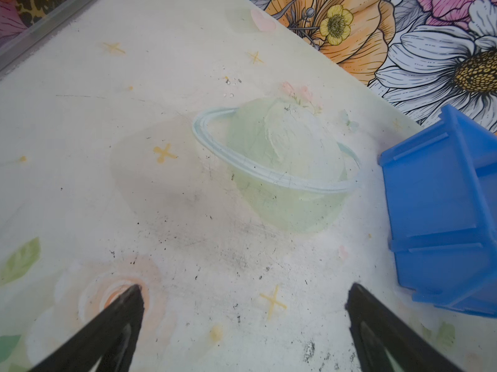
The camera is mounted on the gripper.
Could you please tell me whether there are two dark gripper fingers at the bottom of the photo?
Yes, there are.
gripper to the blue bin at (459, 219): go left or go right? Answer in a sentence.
Aligning the TCP with the blue bin at (459, 219) requires a shift to the right.
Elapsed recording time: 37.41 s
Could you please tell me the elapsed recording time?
The elapsed recording time is 37.41 s.
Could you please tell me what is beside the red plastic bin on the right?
The plastic bin on the right is actually blue, and a translucent pale green item with a raised rim is to its left.
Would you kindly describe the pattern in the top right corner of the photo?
It shows large illustrated flowers with dark outlines, including orange and white ones.
